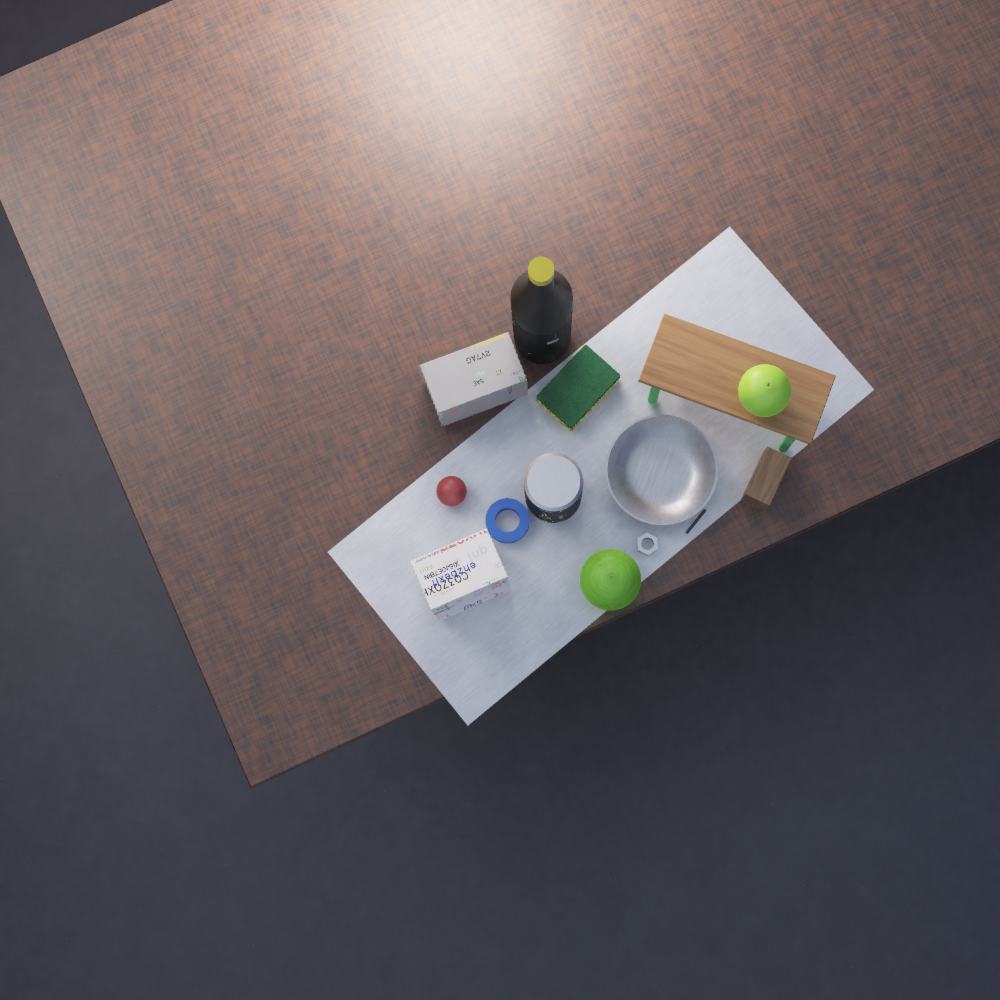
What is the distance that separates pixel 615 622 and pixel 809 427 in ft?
3.556

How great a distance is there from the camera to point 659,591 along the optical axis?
6.810 feet

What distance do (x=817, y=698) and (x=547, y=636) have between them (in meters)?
1.065

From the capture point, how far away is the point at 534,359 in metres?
2.107

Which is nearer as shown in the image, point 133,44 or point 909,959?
point 133,44

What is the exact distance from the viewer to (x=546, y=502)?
78.21 inches

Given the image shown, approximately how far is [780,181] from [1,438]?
65.74 inches

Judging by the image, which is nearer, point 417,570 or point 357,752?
point 417,570

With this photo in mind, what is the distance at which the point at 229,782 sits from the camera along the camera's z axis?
2.985 meters

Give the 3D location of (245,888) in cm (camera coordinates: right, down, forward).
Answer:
(-46.9, 71.6, 295.4)

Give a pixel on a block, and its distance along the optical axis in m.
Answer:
(766, 479), 2.042 m

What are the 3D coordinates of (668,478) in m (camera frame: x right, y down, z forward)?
(0.220, -0.028, 2.094)

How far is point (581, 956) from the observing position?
114.83 inches

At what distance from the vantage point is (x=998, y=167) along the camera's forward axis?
7.054ft

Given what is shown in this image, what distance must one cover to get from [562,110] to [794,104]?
1.031ft

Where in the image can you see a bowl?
(661, 469)

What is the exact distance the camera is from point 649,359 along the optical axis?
2007 mm

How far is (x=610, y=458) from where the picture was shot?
207.7 cm

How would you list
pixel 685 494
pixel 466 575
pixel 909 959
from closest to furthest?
pixel 466 575 → pixel 685 494 → pixel 909 959
